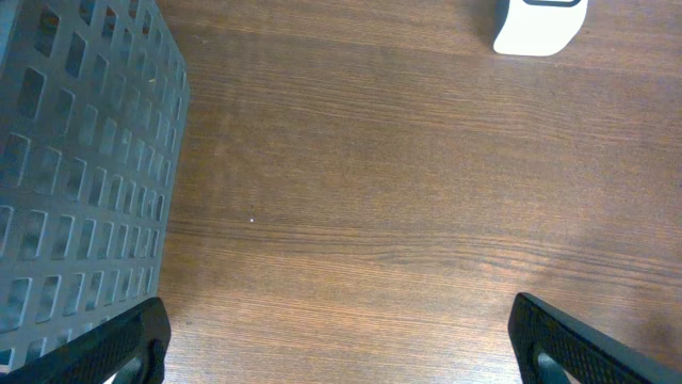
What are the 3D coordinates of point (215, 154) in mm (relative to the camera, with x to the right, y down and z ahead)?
(-153, -48, 420)

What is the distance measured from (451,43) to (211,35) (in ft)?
1.038

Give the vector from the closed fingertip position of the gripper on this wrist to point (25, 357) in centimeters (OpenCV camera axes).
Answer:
(-18.1, 6.1, 10.2)

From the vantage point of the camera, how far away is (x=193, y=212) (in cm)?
40.6

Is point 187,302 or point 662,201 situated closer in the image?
point 187,302

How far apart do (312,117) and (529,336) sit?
37.9cm

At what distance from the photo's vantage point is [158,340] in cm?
9.0

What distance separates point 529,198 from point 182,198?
41.7cm

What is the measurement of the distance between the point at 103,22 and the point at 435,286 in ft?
1.270

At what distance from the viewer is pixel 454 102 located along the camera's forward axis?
441 millimetres

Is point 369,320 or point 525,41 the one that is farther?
point 525,41

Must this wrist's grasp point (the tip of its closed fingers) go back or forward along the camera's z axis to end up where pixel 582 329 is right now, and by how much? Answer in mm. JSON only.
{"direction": "back", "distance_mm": 24}

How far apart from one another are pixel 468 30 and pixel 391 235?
0.967 feet

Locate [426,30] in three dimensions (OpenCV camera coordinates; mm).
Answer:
(113, -217, 460)

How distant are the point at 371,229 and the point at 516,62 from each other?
29.5cm

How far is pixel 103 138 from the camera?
25.2 cm

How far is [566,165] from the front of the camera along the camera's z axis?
429 millimetres

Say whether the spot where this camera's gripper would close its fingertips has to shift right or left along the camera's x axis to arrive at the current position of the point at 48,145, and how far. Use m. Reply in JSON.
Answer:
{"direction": "left", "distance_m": 0.167}

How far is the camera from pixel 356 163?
42.2cm

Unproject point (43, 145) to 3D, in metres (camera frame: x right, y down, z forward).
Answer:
(-0.168, -0.027, 0.192)

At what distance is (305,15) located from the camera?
18.10 inches

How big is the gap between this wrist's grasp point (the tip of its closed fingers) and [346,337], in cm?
31.6

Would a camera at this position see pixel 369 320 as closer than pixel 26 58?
No

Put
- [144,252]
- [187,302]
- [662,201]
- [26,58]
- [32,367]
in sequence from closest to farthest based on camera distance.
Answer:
[32,367] < [26,58] < [144,252] < [187,302] < [662,201]

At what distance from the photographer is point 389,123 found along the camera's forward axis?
43.4 centimetres

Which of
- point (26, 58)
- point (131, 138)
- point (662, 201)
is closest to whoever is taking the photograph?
point (26, 58)

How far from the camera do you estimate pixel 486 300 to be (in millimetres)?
395
